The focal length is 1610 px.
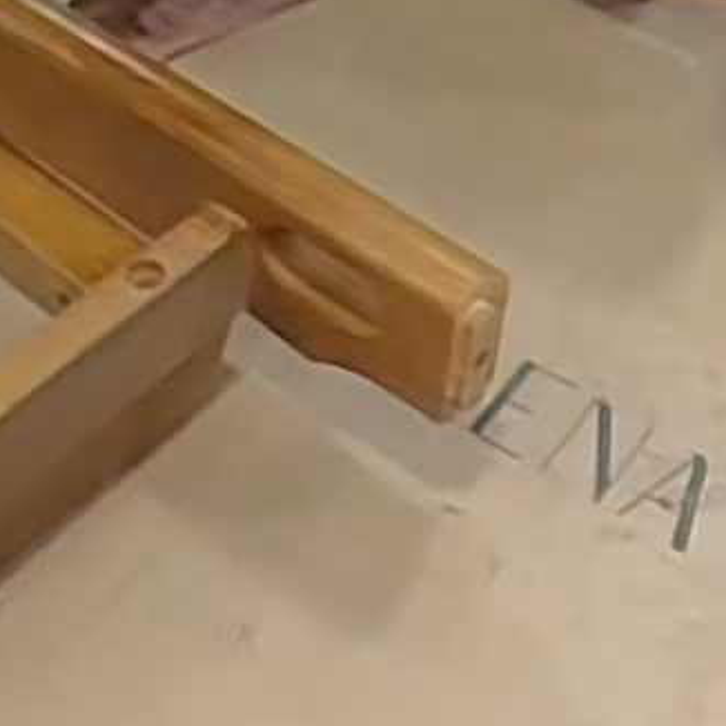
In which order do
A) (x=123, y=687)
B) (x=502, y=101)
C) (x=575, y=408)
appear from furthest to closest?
(x=502, y=101) → (x=575, y=408) → (x=123, y=687)

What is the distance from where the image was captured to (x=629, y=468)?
2.105 ft

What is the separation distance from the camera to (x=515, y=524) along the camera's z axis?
2.054ft

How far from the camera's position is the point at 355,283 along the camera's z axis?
59.3 centimetres

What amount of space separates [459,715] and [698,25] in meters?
0.406

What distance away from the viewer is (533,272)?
70.8 cm

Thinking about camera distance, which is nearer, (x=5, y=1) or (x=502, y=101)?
(x=5, y=1)

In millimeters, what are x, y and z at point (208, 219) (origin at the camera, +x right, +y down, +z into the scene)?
(-58, -54, 612)

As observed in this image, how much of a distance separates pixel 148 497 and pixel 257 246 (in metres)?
0.107

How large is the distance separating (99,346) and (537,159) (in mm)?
271

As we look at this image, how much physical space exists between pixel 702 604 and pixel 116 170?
281 millimetres

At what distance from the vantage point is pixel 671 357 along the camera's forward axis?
0.675m

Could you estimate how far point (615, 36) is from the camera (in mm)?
827

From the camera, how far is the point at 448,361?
0.569 m

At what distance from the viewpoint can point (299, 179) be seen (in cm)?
59.7

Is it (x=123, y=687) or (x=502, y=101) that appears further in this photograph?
(x=502, y=101)

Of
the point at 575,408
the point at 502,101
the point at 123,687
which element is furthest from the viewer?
the point at 502,101

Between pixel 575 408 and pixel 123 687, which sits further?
pixel 575 408

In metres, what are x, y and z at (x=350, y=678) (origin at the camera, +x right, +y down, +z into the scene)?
(-0.003, 0.112, 0.592)

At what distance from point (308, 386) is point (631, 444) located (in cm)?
13.4

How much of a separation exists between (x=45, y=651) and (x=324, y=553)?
10.5 centimetres

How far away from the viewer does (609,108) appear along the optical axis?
31.79 inches

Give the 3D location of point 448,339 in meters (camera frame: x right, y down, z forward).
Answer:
(0.030, -0.008, 0.566)
